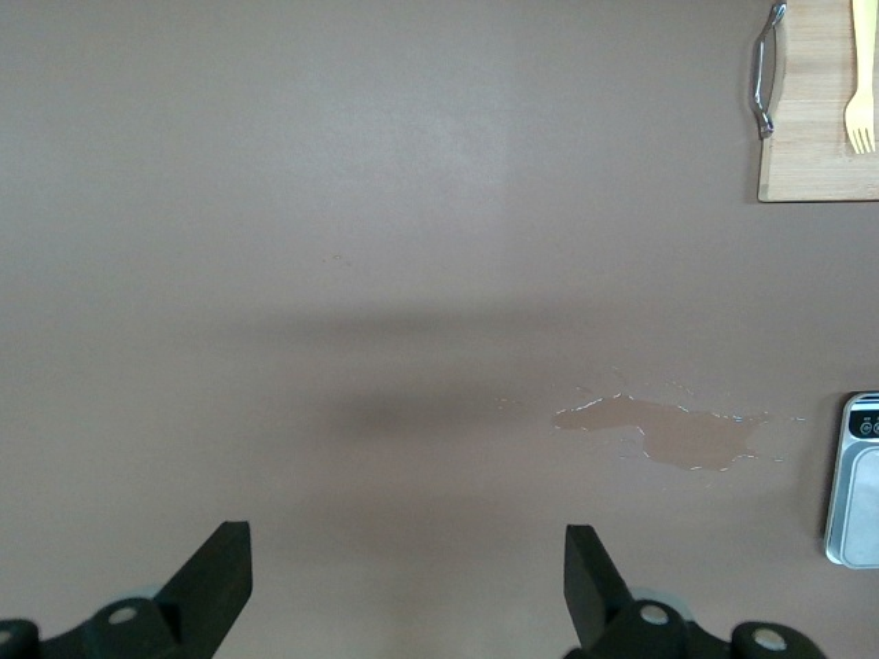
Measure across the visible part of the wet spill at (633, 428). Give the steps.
Real size ~ 22.0 cm
Edges: (554, 418), (747, 444)
Size in the image = sqrt((747 - 554)**2 + (444 - 418)**2) = 195 px
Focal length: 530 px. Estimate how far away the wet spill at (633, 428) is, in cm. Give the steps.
Distance from the camera = focal length * real size / size in the image = 530 * 22.0 / 195 = 59.8 cm
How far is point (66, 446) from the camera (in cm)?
55.1
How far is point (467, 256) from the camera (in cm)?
52.4
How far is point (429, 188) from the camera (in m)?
0.51
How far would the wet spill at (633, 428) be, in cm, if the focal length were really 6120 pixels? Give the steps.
Distance from the camera = focal length * real size / size in the image = 6120 * 22.0 / 195 = 690.5 cm
